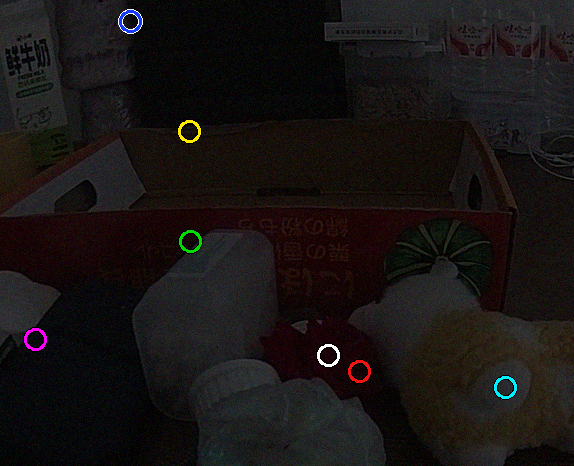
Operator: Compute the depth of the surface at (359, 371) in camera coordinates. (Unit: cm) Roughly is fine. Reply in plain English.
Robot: It's 25 centimeters away.
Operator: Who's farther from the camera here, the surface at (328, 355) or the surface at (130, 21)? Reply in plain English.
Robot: It would be the surface at (130, 21).
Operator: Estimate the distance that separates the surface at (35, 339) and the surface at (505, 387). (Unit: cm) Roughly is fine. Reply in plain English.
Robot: I'd say 21 centimeters.
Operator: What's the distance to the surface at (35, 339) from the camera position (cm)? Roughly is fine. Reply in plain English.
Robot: It's roughly 27 centimeters from the lens.
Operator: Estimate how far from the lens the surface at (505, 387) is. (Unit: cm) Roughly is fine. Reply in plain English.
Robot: 20 centimeters or so.
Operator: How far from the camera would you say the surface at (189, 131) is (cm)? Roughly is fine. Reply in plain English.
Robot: It's 55 centimeters away.
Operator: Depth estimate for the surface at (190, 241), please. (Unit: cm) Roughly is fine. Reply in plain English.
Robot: It's roughly 33 centimeters from the lens.
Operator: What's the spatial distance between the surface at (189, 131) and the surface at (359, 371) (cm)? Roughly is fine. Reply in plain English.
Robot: Roughly 35 centimeters.
